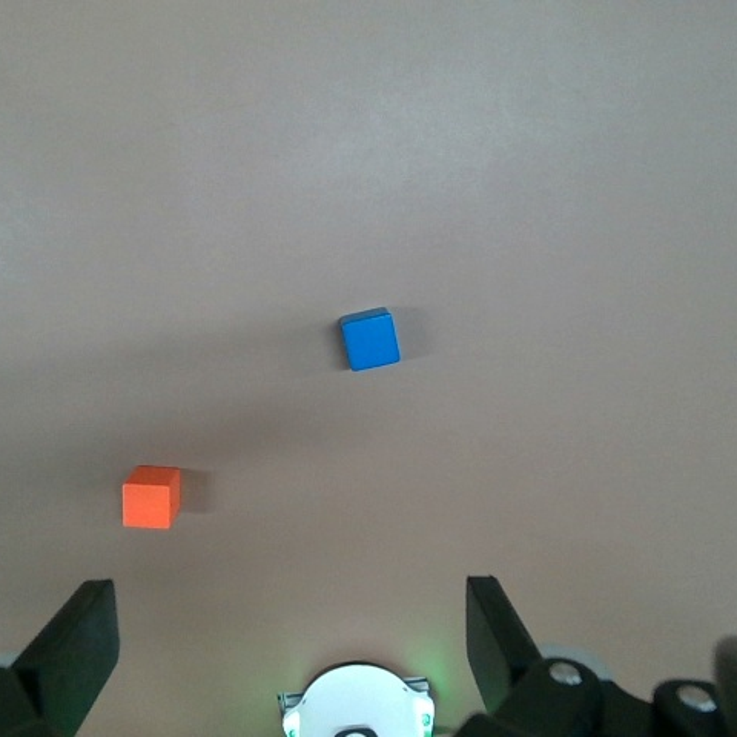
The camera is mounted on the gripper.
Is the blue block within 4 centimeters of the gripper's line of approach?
No.

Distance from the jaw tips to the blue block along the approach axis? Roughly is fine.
About 42 centimeters along the axis.

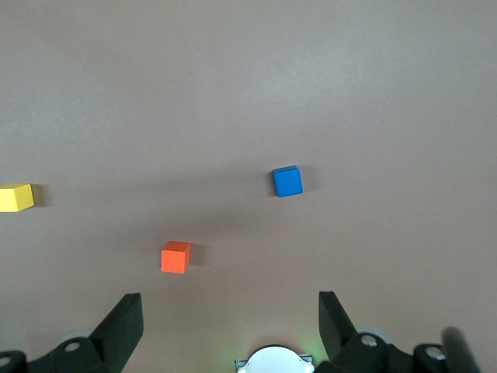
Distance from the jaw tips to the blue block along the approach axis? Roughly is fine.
About 42 centimeters along the axis.

